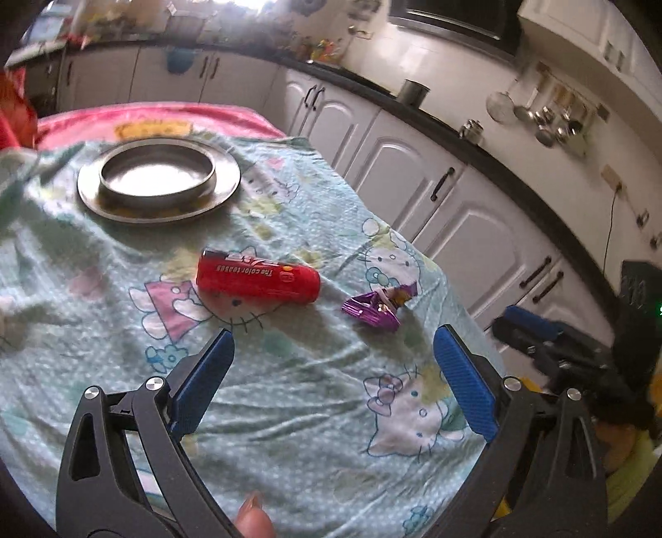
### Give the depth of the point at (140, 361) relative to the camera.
about 11.2 cm

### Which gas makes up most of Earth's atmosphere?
Nitrogen

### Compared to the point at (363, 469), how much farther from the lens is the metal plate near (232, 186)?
about 12.8 cm

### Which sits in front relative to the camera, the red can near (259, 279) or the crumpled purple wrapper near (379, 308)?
the red can

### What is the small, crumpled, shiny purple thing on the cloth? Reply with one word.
Wrapper

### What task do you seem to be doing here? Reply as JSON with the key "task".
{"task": "picking up items from a table"}

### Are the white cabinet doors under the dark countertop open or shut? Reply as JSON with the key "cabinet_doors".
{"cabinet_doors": "shut"}

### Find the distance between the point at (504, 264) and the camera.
about 62.1 cm

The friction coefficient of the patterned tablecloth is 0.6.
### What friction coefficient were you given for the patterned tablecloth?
It is 0.6.

